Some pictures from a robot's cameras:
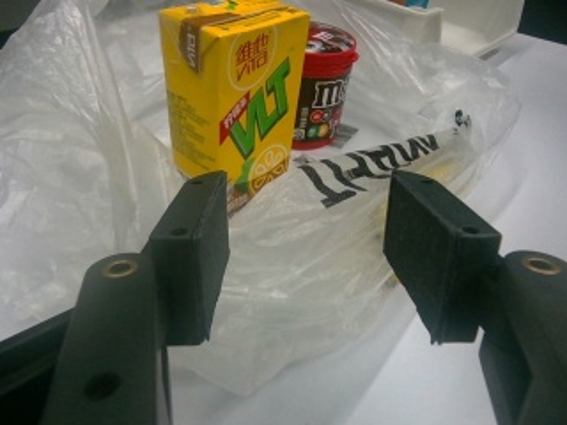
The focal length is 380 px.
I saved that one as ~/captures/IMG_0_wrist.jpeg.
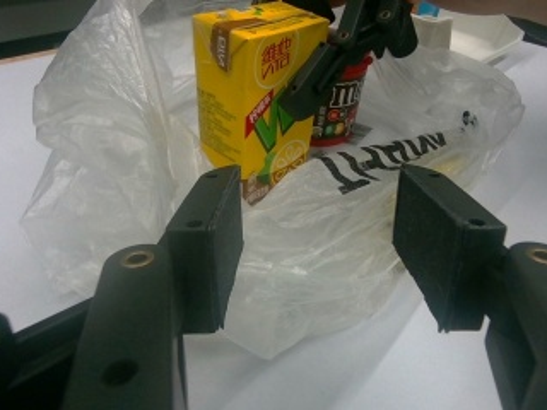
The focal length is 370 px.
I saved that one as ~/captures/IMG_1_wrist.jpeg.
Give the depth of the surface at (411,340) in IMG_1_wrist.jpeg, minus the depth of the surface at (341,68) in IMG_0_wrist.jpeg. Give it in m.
-0.073 metres.
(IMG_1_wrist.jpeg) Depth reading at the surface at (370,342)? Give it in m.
0.176 metres.
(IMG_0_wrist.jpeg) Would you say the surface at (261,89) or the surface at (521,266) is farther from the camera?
The surface at (261,89).
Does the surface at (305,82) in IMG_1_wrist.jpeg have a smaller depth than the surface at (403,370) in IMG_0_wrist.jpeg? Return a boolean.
False
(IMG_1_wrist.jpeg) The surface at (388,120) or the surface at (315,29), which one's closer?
The surface at (315,29).
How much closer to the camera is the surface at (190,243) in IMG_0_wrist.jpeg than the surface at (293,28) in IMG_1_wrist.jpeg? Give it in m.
0.110 metres.
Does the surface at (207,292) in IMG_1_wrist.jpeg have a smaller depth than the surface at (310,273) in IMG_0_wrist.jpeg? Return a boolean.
True
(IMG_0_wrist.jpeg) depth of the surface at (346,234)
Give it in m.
0.149 metres.
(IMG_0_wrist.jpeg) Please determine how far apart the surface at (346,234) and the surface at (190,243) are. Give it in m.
0.084 metres.
